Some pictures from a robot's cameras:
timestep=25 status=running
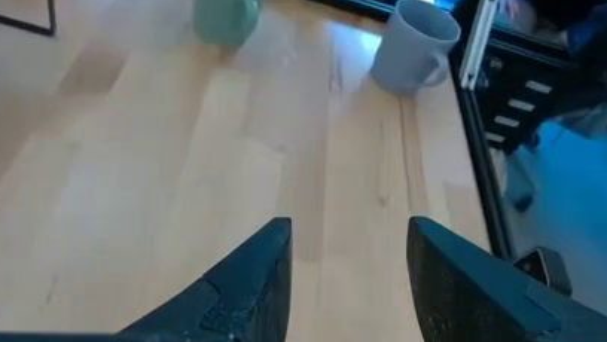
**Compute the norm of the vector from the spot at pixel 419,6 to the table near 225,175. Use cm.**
34.3 centimetres

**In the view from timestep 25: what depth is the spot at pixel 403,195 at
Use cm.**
53.2 centimetres

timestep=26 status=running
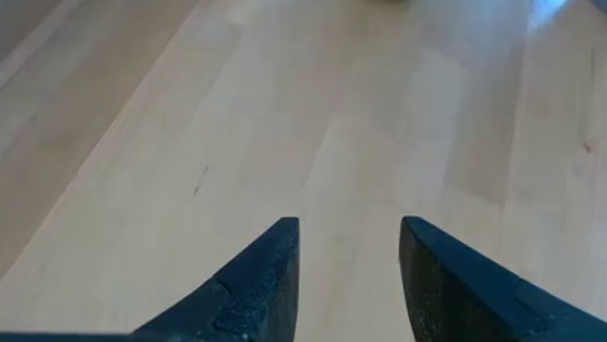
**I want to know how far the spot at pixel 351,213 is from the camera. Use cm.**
33.5 centimetres

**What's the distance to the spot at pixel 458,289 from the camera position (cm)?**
7.4 centimetres

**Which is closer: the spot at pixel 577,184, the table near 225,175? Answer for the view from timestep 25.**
The table near 225,175

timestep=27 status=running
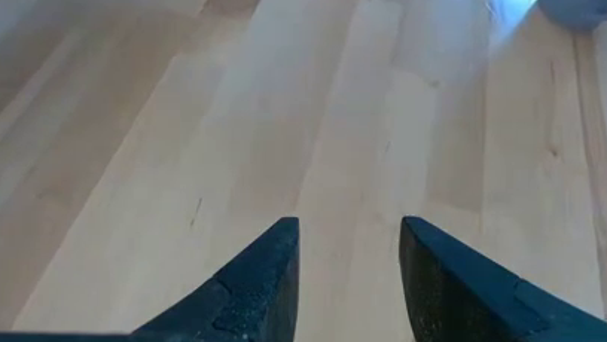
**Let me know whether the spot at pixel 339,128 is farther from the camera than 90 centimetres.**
No

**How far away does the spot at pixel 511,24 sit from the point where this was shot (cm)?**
51.8 centimetres

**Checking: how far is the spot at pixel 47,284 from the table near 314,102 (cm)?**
24.4 centimetres

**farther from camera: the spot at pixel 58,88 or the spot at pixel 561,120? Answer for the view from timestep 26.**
The spot at pixel 561,120

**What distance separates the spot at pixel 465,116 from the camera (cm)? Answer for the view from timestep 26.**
39.3 centimetres

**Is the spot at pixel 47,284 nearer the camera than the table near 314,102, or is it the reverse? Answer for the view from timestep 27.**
The spot at pixel 47,284

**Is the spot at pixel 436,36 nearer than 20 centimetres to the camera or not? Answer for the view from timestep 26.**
No

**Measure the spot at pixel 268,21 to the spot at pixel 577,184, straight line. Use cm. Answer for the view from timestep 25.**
180.9 centimetres

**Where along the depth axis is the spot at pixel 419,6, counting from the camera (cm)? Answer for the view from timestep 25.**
61.3 centimetres

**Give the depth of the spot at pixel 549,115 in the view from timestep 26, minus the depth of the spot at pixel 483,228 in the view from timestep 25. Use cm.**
-12.7 centimetres

